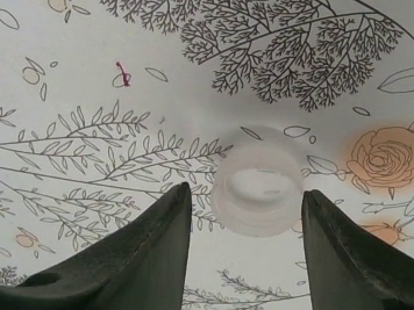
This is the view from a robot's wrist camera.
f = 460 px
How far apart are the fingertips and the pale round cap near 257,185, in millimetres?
20
